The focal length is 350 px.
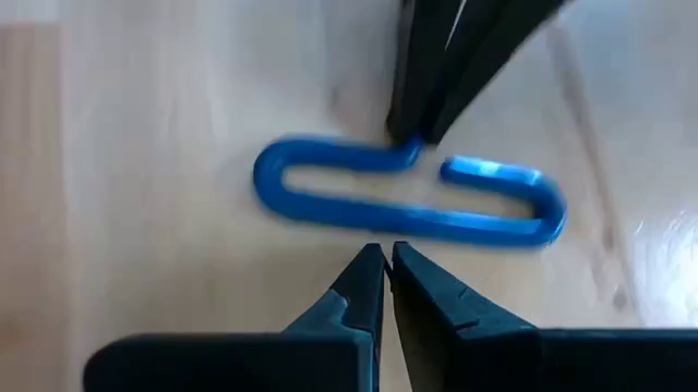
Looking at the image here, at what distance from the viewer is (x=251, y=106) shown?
0.119m

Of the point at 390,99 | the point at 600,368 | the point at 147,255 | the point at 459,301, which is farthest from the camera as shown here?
the point at 390,99

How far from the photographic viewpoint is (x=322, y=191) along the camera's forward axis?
117 millimetres

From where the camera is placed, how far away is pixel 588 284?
0.123 meters

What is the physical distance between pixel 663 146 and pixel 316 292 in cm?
14.8

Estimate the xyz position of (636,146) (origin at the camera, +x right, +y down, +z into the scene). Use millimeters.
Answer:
(111, -20, 139)

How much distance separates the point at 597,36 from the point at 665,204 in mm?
74

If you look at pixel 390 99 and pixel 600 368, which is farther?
pixel 390 99

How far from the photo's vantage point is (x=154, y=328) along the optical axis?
3.97 inches

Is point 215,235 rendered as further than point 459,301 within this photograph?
Yes

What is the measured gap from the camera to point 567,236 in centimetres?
12.6

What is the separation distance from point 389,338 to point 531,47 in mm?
125

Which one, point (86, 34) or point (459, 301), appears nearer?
point (459, 301)

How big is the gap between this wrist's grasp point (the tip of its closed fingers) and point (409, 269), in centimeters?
2.6

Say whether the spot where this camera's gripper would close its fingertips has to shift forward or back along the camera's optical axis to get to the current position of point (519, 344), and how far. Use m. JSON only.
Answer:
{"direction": "back", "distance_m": 0.072}

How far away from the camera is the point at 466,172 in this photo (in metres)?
0.124

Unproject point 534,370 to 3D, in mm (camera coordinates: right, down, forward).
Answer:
(18, 18, 36)

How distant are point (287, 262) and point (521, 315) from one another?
0.261 feet

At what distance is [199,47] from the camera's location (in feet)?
0.397

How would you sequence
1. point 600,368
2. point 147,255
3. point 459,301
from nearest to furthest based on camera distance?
1. point 600,368
2. point 459,301
3. point 147,255

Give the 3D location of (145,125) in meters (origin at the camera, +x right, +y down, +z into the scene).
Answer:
(-0.068, -0.023, 0.113)

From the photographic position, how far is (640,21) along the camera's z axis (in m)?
0.153

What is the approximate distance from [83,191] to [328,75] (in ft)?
0.283

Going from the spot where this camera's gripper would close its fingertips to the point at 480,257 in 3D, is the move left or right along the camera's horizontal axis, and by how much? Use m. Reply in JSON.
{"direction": "right", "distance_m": 0.032}

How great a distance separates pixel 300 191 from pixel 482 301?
0.067m

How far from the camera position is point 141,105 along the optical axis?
11.4 centimetres

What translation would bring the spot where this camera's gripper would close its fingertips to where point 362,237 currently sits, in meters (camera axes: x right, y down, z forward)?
(-0.008, -0.005, 0.006)
